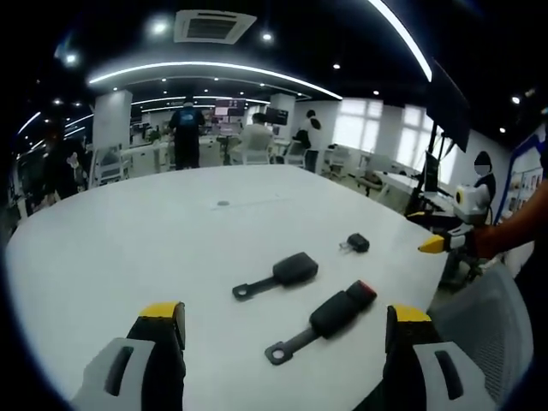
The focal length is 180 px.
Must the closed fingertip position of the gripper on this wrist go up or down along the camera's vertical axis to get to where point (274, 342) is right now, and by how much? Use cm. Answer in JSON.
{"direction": "down", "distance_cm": 11.0}

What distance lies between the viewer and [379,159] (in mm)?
4317

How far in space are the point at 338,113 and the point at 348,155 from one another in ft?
5.689

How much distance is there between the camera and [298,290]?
30.2cm

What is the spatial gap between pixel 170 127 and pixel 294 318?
9.455ft

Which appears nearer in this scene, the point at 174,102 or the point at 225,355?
the point at 225,355

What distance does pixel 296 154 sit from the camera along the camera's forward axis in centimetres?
366.7

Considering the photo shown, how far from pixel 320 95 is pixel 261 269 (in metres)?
6.771

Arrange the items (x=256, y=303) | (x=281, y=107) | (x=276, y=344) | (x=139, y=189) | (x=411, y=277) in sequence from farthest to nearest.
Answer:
(x=281, y=107) → (x=139, y=189) → (x=411, y=277) → (x=256, y=303) → (x=276, y=344)

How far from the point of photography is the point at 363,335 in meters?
0.222

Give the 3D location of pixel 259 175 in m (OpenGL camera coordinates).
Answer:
(-0.124, 0.243, -0.964)

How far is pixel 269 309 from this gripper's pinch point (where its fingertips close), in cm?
16.7

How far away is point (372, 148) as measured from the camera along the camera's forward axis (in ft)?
15.405

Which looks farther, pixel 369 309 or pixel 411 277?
pixel 411 277

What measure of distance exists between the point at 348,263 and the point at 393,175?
2.642 m

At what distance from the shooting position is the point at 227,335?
0.679ft

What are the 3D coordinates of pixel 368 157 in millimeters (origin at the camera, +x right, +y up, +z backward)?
(2490, 1814, -4628)

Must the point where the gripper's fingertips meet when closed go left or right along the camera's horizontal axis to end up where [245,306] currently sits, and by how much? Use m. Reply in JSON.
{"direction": "left", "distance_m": 0.062}

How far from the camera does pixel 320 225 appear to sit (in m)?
0.532

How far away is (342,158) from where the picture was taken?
16.107 feet

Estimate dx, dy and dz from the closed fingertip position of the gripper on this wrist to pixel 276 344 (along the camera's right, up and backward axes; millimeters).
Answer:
(-12, -110, -89)

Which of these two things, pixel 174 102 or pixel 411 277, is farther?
pixel 174 102

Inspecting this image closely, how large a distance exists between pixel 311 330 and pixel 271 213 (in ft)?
1.262

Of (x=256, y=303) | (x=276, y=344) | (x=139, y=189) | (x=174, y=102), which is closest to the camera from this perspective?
(x=276, y=344)

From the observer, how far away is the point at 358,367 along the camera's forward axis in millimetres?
172

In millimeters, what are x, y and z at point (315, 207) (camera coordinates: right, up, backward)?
(119, 44, -650)

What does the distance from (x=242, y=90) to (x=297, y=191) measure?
652.8 cm
